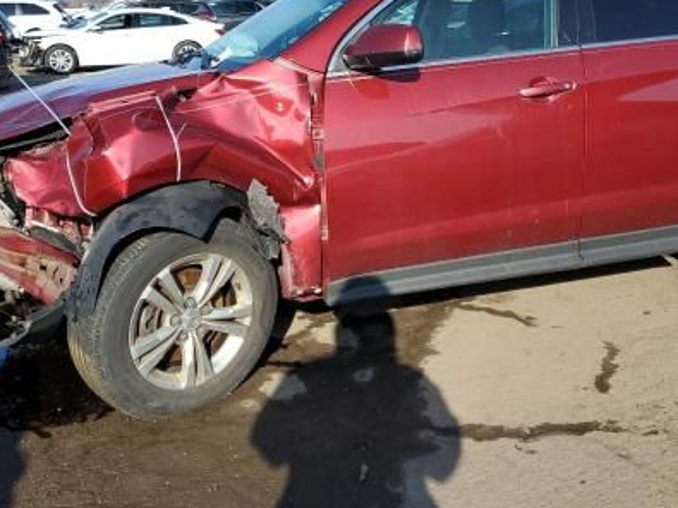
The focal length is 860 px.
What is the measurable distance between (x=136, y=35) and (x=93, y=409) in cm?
1816

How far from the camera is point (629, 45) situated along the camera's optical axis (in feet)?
13.3

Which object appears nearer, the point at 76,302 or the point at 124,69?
the point at 76,302

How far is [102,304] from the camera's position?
347 cm

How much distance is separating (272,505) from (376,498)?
0.37 m

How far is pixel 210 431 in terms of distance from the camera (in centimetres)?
365

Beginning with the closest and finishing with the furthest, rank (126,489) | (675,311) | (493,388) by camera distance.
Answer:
(126,489) < (493,388) < (675,311)

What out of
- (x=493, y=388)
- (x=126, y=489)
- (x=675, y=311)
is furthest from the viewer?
(x=675, y=311)

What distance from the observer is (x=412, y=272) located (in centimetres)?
396

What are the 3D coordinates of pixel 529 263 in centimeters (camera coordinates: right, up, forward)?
(93, -5, 415)

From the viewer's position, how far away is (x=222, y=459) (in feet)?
11.3

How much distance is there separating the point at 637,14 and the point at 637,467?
88.0 inches

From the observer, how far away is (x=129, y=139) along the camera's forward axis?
11.3 ft

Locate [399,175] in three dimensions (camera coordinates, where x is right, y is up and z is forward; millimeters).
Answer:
(266, 345, 3762)

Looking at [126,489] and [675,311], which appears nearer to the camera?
[126,489]

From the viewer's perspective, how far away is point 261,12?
15.5 ft

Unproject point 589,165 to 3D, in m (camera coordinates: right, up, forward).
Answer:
(1.21, 0.43, 4.05)

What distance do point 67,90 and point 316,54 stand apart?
1237mm

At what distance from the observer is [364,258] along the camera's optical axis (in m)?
3.86

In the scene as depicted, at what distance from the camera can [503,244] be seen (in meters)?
4.07

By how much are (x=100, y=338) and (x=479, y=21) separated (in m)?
2.19

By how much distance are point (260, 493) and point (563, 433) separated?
1237 mm

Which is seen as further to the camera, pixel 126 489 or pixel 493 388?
pixel 493 388
